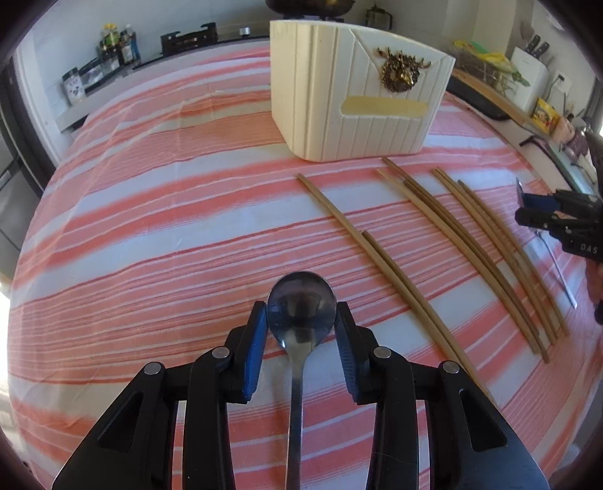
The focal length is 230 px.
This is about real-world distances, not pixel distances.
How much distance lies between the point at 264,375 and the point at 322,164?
0.175 m

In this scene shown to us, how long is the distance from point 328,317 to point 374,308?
0.139 feet

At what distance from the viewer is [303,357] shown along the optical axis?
0.347ft

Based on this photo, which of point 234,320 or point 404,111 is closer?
point 234,320

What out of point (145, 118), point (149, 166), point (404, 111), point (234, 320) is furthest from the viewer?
point (145, 118)

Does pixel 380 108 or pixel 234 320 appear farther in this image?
pixel 380 108

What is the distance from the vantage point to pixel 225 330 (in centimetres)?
12.4

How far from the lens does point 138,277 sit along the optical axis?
136mm

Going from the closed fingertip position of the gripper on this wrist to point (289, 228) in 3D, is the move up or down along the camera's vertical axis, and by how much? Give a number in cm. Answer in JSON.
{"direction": "up", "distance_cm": 5.0}

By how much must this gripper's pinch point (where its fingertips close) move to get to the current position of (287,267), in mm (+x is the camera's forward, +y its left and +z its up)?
(17, 7, 24)

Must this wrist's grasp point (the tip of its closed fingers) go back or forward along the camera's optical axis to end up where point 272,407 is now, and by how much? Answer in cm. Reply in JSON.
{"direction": "back", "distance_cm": 2.8}

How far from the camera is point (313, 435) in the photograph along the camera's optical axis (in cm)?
9.5

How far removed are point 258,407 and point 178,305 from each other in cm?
7.8

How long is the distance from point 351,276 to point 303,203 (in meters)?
0.067

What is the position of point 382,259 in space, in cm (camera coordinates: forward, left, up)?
(15.0, -5.6, -0.7)

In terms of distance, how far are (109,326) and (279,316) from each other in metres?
0.126

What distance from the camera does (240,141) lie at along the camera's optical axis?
0.714 ft

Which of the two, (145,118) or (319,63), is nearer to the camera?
(319,63)

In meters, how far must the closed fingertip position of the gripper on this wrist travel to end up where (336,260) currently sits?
0.042

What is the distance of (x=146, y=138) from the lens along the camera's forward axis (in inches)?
9.01

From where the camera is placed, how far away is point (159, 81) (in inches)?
13.69

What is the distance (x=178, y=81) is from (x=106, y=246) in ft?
1.393

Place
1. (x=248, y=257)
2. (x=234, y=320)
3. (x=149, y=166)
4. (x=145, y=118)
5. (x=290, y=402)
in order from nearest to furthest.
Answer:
(x=290, y=402)
(x=234, y=320)
(x=248, y=257)
(x=149, y=166)
(x=145, y=118)

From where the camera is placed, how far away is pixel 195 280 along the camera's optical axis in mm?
139

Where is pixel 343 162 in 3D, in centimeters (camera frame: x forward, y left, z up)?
(20.5, -4.1, 8.1)

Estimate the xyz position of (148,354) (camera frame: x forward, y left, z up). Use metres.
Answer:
(0.111, 0.093, -0.065)

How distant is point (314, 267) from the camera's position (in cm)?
14.8
